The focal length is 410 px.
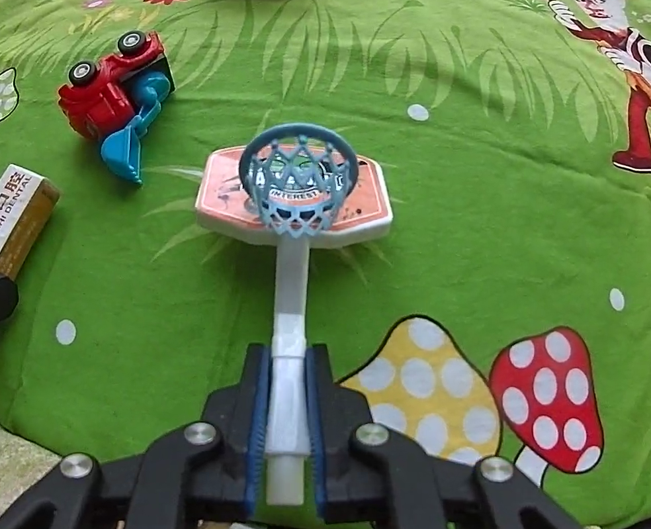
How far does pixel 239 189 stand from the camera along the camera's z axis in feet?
0.429

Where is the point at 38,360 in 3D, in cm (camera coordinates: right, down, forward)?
(-11.1, 3.9, 12.7)

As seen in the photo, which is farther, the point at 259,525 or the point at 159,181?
the point at 159,181

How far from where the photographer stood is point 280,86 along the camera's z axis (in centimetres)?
17.8

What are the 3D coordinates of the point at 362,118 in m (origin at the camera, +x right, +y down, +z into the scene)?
(0.017, -0.064, 0.172)

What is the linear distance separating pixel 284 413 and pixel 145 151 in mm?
127

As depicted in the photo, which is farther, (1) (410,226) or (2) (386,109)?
(2) (386,109)

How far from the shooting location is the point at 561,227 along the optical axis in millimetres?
156

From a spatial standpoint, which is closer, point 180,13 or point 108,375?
point 108,375

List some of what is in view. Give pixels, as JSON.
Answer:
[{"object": "toy basketball hoop", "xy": [297, 194]}]

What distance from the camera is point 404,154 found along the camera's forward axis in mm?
165

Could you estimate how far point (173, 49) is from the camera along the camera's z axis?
0.189m

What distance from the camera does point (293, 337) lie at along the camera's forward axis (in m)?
0.122

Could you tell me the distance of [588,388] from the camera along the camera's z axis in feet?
0.430

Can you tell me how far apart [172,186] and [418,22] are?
0.166m

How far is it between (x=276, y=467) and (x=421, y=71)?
0.184m

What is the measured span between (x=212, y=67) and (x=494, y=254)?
0.159 metres

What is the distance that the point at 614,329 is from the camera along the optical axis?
139 millimetres
